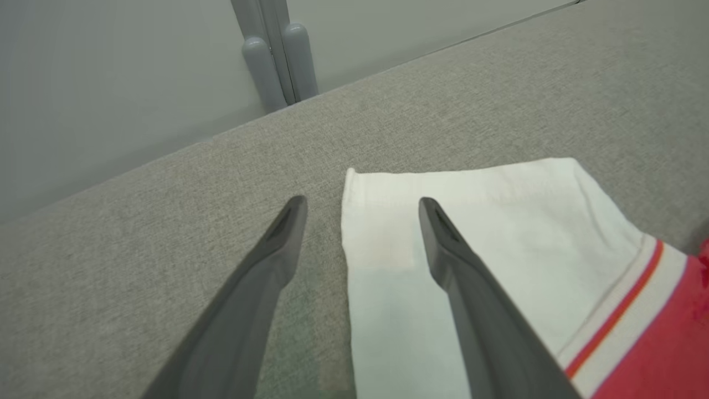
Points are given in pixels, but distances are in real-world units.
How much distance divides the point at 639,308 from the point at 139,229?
0.241 meters

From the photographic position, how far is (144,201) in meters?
0.148

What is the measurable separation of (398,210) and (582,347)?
0.095 m

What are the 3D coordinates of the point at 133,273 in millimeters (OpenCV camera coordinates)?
(-104, 39, 124)

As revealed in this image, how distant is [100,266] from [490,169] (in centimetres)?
20.6

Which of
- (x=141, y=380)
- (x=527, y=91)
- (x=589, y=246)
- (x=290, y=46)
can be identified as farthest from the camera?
(x=290, y=46)

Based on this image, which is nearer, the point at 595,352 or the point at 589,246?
the point at 595,352

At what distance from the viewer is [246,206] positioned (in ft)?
0.464

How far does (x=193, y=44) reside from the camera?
0.350 meters

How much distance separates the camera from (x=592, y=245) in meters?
0.128

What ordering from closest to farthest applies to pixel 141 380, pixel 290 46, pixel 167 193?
pixel 141 380 → pixel 167 193 → pixel 290 46

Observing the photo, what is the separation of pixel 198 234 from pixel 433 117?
15.1 cm

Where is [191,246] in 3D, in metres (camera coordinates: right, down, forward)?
(-0.079, 0.027, 0.130)

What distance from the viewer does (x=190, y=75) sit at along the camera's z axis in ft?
1.246

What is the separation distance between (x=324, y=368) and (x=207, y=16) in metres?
0.407

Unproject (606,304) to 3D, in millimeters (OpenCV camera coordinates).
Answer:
(111, 50, 115)

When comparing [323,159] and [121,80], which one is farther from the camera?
[121,80]

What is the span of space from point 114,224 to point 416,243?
0.159 m

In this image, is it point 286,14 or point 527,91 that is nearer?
point 527,91

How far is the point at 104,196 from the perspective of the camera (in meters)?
0.154

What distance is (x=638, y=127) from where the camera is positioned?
168mm

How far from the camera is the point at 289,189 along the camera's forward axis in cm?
14.7

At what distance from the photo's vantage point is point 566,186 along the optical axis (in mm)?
144
